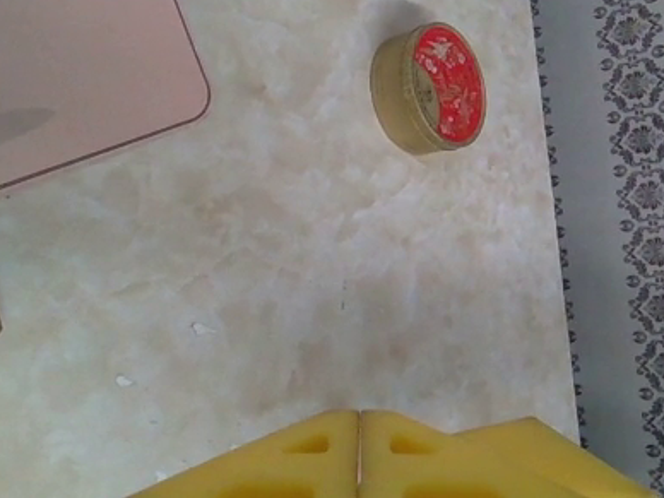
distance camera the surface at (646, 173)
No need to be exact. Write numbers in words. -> Seventy centimetres
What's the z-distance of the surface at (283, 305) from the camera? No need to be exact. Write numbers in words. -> Forty-three centimetres
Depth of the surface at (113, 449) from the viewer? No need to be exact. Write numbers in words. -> Thirty-five centimetres
